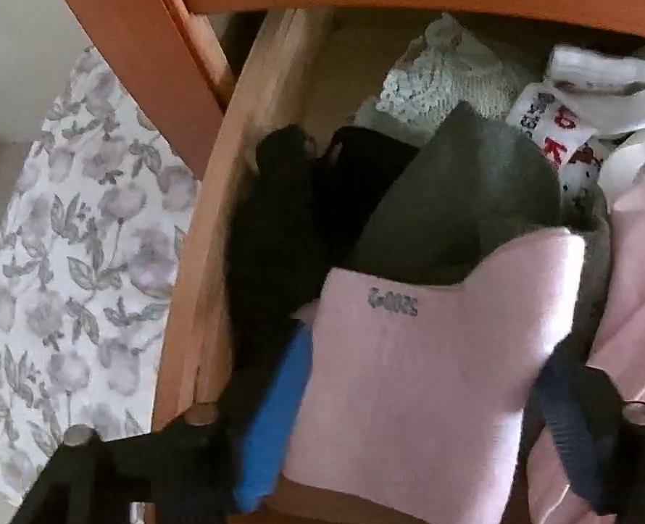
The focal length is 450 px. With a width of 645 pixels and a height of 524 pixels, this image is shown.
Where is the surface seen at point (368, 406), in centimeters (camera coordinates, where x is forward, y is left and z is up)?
(13.3, -1.3, -4.5)

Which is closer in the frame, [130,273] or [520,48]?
[520,48]

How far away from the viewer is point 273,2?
12.8 centimetres

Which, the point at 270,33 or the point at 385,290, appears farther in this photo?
the point at 270,33

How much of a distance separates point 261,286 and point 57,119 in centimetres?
56.3

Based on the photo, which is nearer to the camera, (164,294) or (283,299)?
(283,299)

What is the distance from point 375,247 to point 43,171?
54.2 centimetres

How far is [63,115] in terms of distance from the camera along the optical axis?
1.750 feet

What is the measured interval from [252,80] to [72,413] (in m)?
0.40

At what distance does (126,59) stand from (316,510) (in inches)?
7.85

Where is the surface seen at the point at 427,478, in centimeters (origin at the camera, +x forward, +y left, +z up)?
(11.8, -2.8, -6.5)

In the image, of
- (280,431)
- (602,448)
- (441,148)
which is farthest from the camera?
(441,148)

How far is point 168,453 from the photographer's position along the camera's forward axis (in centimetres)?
7.5

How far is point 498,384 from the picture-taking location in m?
0.10

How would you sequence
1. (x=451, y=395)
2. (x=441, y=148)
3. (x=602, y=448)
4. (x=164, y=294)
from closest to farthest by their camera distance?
(x=602, y=448), (x=451, y=395), (x=441, y=148), (x=164, y=294)

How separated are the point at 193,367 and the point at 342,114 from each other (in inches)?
5.82

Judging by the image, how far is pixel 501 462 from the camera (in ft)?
0.34

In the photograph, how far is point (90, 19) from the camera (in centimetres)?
13.4

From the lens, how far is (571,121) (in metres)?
0.15

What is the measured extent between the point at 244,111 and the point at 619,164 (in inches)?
5.98

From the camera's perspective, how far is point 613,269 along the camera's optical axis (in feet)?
0.38

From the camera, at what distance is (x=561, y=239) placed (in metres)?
0.10

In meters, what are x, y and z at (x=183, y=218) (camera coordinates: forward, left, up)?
(0.431, 0.141, 0.040)
